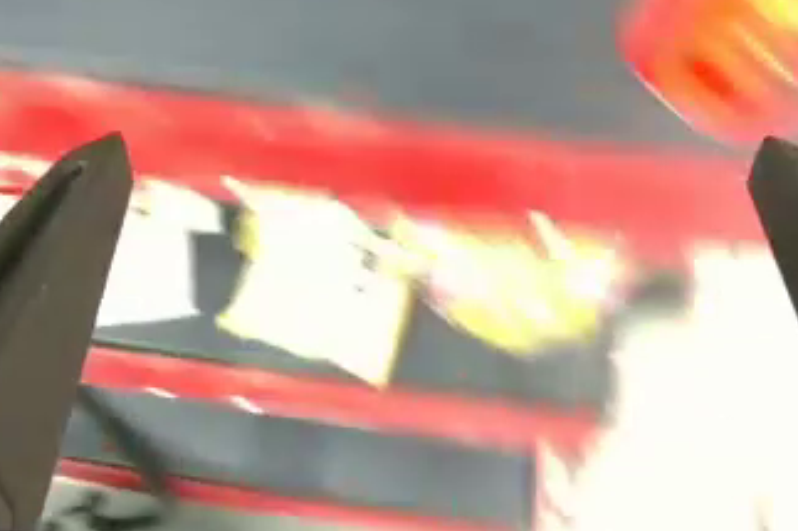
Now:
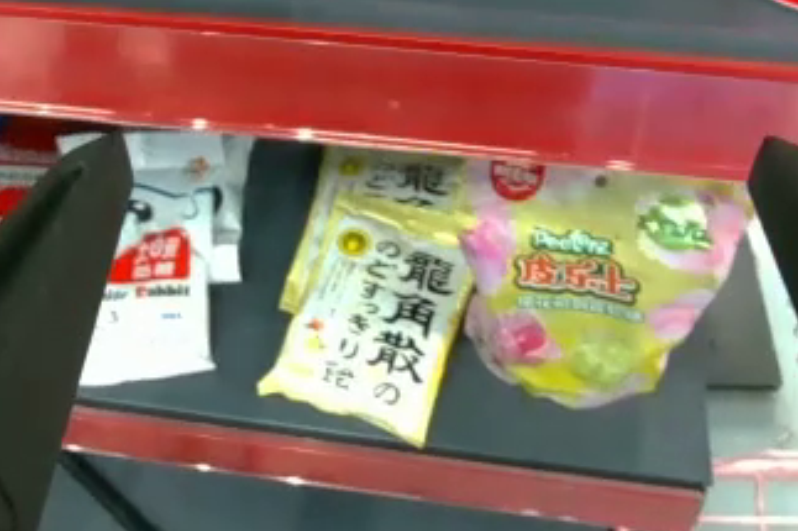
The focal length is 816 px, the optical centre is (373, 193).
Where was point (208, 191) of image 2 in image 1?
hidden
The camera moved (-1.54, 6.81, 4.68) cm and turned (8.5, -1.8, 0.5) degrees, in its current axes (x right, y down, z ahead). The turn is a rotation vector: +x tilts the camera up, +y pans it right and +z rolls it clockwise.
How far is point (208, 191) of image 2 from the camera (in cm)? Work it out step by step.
Match in image 1: hidden, so can't triangulate
Depth: about 67.5 cm
